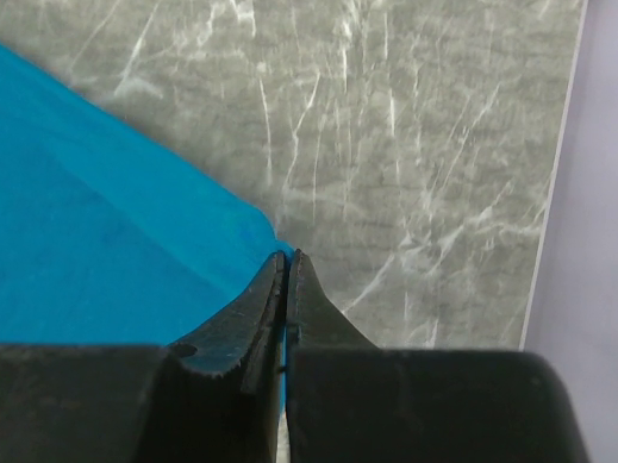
how far away is the spot at pixel x=22, y=432 from the spot at pixel x=394, y=167
(Unit: millimeters)
Answer: about 251 millimetres
How long would a straight line from the spot at pixel x=130, y=138 to the spot at pixel x=309, y=307 be in millimeters?
Answer: about 171 millimetres
How long would a straight line from the spot at pixel x=532, y=280 to the spot at pixel x=420, y=104 be in millimeters?
Answer: about 128 millimetres
